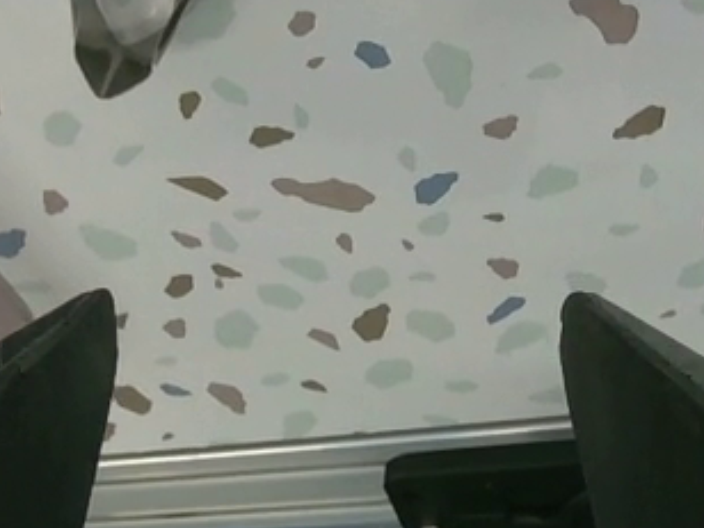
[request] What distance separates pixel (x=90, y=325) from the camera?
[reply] Roughly 134 mm from the viewpoint.
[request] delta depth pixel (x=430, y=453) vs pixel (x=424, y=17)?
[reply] About 133 mm further away.
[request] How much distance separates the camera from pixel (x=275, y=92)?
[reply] It's about 253 mm away.
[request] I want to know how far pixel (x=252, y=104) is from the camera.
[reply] It's roughly 256 mm from the lens.
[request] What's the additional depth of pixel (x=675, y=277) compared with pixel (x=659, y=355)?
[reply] Something like 177 mm.
